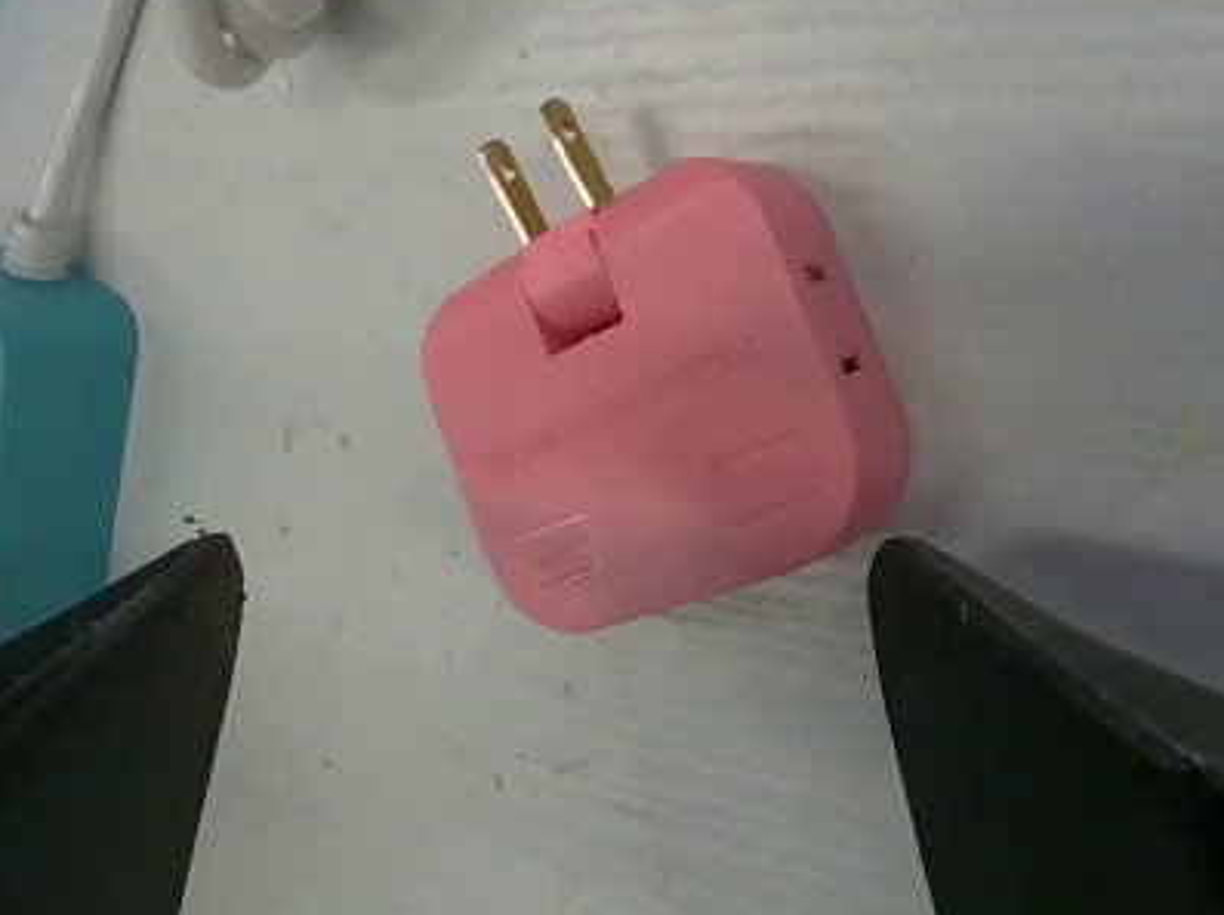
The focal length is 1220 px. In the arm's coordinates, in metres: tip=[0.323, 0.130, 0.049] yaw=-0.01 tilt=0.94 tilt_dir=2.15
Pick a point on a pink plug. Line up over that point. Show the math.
Pink plug: at (658, 389)
Where the gripper would land: (647, 536)
Gap right in the image: about 0.003 m
Gap up in the image: about 0.021 m
Image right, in the arm's axes = (cos(yaw), sin(yaw)) = (cos(-0.01), sin(-0.01)) = (1.000, -0.010)
Image up, in the arm's axes = (-sin(yaw), cos(yaw)) = (0.010, 1.000)
Move = gap right * image right + gap up * image up = 0.003 * (1.000, -0.010) + 0.021 * (0.010, 1.000) = (0.003, 0.021) m
Target = tip + move = (0.323, 0.130) + (0.003, 0.021) = (0.326, 0.151) m
Length of the move = sqrt(0.003^2 + 0.021^2) = 0.021 m
Already lined up (within 0.02 m)? 0.021 >= 0.02, so no
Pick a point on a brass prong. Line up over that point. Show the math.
Brass prong: at (528, 220)
Where the gripper would land: (647, 536)
Gap right in the image: about -0.027 m
Gap up in the image: about 0.044 m
Image right, in the arm's axes = (cos(yaw), sin(yaw)) = (cos(-0.01), sin(-0.01)) = (1.000, -0.010)
Image up, in the arm's axes = (-sin(yaw), cos(yaw)) = (0.010, 1.000)
Move = gap right * image right + gap up * image up = -0.027 * (1.000, -0.010) + 0.044 * (0.010, 1.000) = (-0.027, 0.044) m
Target = tip + move = (0.323, 0.130) + (-0.027, 0.044) = (0.296, 0.174) m
Length of the move = sqrt((-0.027)^2 + 0.044^2) = 0.052 m
Already lined up (within 0.02 m)? 0.052 >= 0.02, so no
